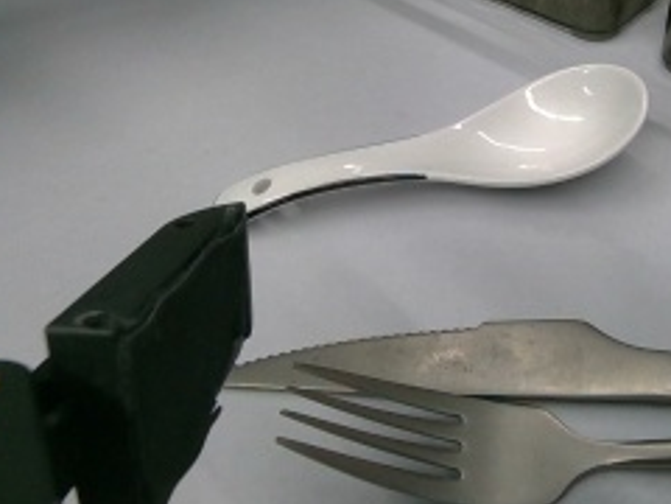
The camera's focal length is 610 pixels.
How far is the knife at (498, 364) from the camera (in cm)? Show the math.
Physical size ≈ 1.8 cm
Opposite edges: (497, 396), (500, 323)
Size in the image = √((500 - 497)² + (396 - 323)²) = 73 px
Distance = focal length × physical size / size in the image = 610 × 1.8 / 73 = 15.0 cm
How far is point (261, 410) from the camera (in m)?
0.14
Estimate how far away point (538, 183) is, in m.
0.17
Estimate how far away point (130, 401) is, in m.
0.06
